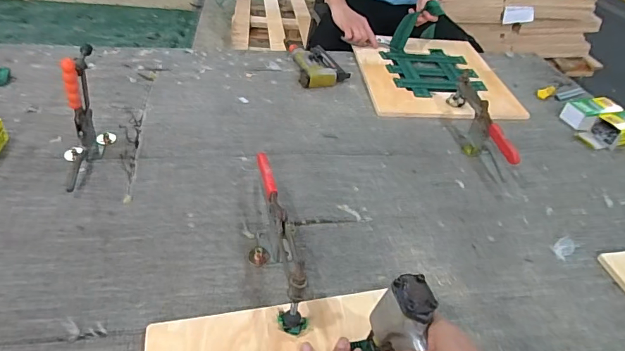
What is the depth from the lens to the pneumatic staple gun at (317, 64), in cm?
117.7
